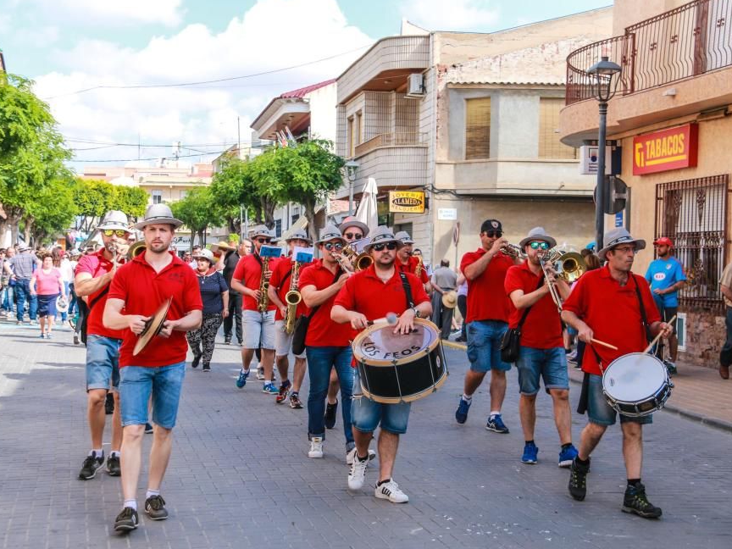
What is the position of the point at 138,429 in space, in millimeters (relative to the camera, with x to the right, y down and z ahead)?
(-1354, 921, 6100)

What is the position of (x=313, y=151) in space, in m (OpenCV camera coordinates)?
(-1.95, -4.53, 37.55)

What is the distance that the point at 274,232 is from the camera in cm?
1339

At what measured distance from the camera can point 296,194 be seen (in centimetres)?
3844

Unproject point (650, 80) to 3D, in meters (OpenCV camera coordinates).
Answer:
(4.86, -3.31, 17.35)

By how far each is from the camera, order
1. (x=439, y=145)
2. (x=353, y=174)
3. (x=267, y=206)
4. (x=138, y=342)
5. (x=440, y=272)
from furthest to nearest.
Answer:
1. (x=267, y=206)
2. (x=353, y=174)
3. (x=439, y=145)
4. (x=440, y=272)
5. (x=138, y=342)

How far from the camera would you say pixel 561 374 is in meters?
8.14

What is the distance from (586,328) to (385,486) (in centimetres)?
170

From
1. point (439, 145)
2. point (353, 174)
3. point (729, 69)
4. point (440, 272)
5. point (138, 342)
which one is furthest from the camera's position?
point (353, 174)

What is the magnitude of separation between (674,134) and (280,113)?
114 feet

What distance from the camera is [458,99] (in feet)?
96.5

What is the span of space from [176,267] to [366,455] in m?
1.98

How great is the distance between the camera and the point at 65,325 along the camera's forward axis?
2623 centimetres

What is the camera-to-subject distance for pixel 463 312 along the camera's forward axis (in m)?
22.0

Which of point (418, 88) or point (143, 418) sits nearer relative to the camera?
point (143, 418)

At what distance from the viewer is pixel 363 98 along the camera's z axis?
3427 cm

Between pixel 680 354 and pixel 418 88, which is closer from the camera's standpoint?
pixel 680 354

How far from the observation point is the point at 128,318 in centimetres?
594

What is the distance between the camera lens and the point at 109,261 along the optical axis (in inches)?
304

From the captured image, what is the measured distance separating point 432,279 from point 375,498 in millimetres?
14684

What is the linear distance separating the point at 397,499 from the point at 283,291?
15.8 feet

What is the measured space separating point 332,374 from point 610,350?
136 inches

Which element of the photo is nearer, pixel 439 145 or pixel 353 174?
pixel 439 145
